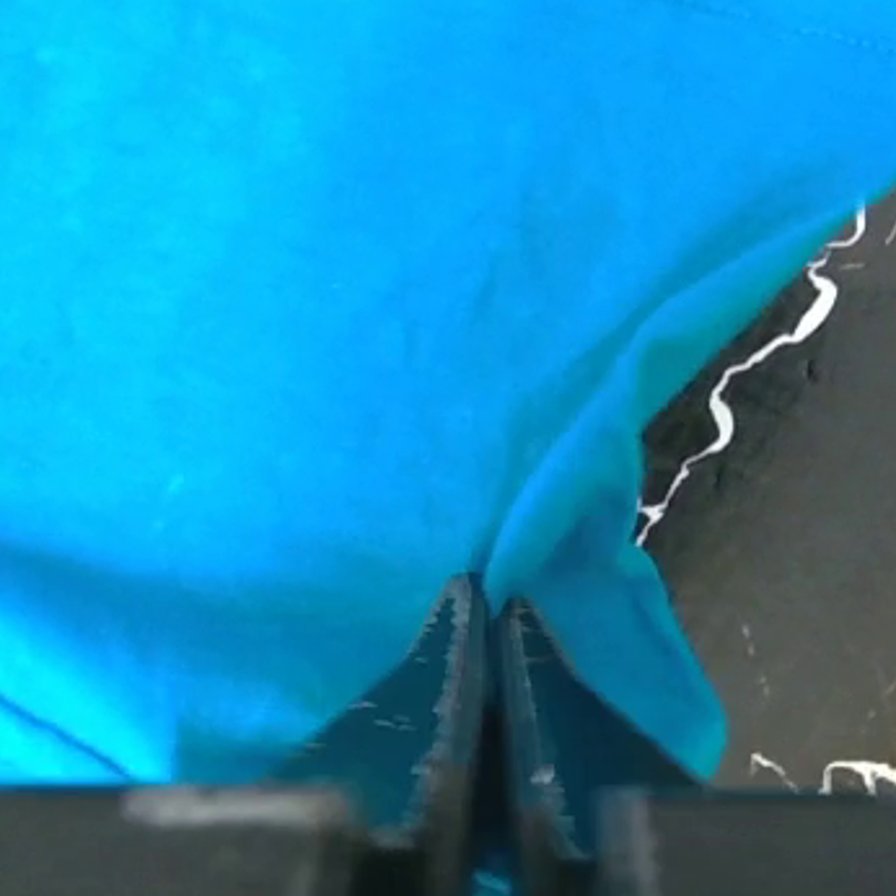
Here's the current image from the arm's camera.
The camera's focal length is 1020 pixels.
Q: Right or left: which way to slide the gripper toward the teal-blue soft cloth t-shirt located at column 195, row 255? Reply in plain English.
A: Going by the photo, left.
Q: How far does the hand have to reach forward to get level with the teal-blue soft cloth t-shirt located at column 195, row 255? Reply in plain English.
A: 3.4 centimetres forward.
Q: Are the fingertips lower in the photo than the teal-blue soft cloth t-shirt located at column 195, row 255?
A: Yes.
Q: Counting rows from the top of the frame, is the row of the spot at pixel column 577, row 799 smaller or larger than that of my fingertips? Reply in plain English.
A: The row number is larger for the spot at pixel column 577, row 799.
